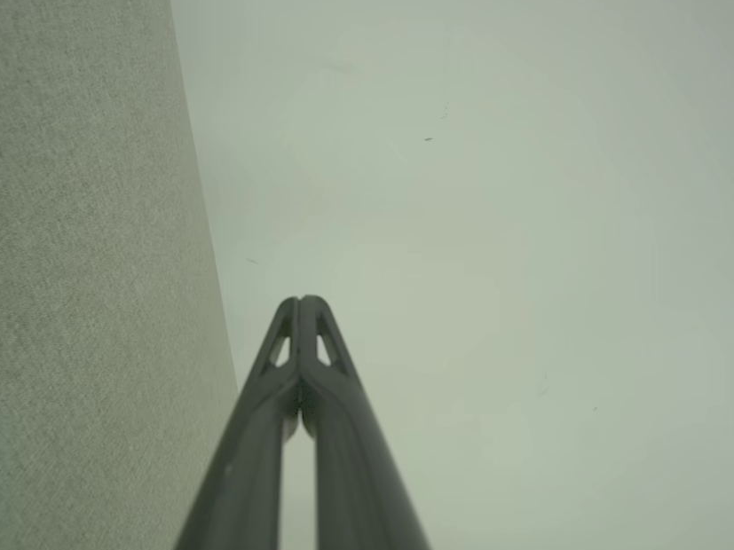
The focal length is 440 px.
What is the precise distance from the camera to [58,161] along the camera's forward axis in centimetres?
19.2

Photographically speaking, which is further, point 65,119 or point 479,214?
point 479,214

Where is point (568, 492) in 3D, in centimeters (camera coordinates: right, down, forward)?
(33.3, 36.3, 74.1)

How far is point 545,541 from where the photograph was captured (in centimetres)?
78.5

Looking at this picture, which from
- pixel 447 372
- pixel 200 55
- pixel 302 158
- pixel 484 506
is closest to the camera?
pixel 200 55

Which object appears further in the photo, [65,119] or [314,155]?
[314,155]

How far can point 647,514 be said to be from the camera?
75.8cm

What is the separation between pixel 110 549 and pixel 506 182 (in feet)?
1.762

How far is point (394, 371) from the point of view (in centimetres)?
65.4

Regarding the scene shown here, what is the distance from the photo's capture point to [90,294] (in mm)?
215

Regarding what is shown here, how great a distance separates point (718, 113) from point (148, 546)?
681 millimetres

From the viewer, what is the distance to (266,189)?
1.832 feet

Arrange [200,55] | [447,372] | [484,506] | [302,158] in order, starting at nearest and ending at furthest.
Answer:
[200,55]
[302,158]
[447,372]
[484,506]

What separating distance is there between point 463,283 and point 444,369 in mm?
136

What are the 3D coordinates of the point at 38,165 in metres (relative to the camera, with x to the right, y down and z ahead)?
(-0.151, -0.052, 0.177)

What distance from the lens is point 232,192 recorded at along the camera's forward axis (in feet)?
1.819

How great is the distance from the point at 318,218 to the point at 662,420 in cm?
59.3

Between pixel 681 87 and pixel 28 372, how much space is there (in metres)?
0.624

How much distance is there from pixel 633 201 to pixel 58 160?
0.587 meters

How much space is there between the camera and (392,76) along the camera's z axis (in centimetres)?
51.7

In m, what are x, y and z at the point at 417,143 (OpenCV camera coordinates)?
(0.060, -0.160, 0.548)

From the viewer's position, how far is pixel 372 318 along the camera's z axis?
0.632 metres

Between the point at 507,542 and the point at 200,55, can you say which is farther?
the point at 507,542
